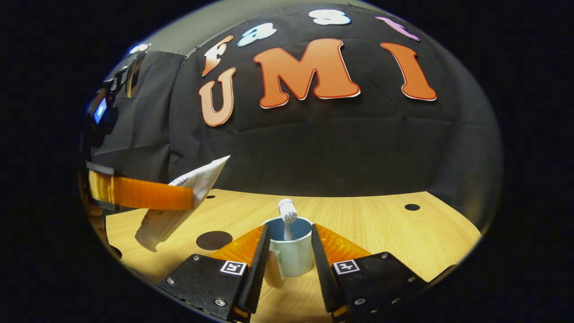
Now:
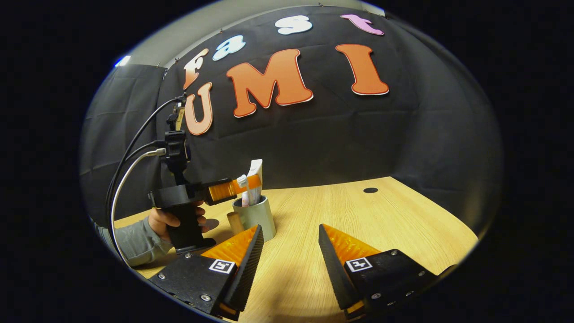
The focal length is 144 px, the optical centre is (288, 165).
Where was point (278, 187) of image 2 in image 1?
[305, 194]
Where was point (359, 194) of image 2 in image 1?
[401, 210]
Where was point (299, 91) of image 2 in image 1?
[343, 84]
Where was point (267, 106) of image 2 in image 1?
[302, 98]
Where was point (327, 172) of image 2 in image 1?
[365, 183]
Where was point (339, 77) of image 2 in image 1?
[388, 75]
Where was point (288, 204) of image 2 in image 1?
[322, 217]
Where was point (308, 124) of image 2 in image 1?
[351, 124]
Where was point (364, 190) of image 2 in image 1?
[405, 206]
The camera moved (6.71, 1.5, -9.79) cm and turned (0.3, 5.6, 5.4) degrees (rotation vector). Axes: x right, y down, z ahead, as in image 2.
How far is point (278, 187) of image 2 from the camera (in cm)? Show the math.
Same point in image 1: (305, 194)
Lens distortion: small
Corrected for the turn = (305, 194) rotated by (-0.3, -5.6, -5.4) degrees = (294, 194)
Parallax in x = 294 − 278 = 16 px
Pixels from centre = 294 − 288 = 6 px
Depth = (focal length × move right − pixels from centre × move ahead) / parallax = (144 × 6.71 − 6 × (-9.79)) / 16 = (966.24 − (-58.74)) / 16 = 1024.98 / 16 = 64.1 cm
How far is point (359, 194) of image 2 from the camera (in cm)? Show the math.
Same point in image 1: (401, 210)
Lens distortion: too large to triangulate
Estimated depth ≈ 40.9 cm
